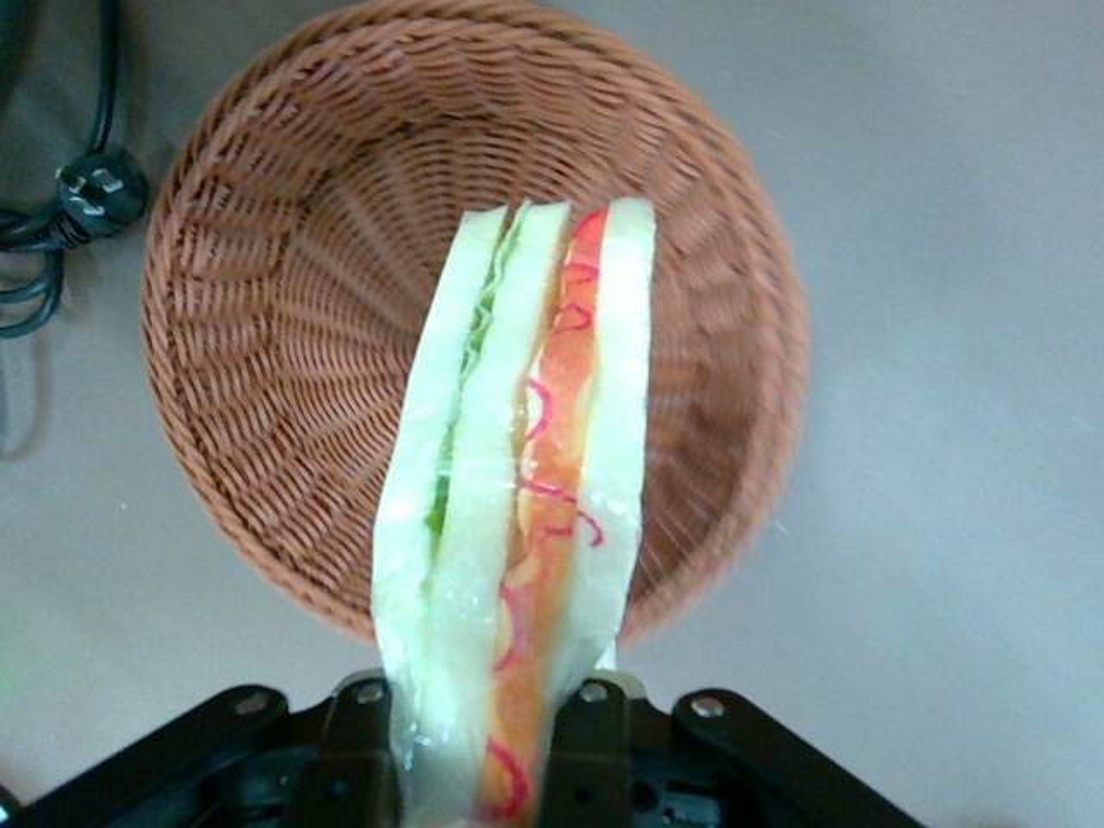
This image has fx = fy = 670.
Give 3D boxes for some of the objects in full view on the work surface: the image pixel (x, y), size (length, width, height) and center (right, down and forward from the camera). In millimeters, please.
- black power plug: [99, 195], [57, 34, 37], [-223, -102, 334] mm

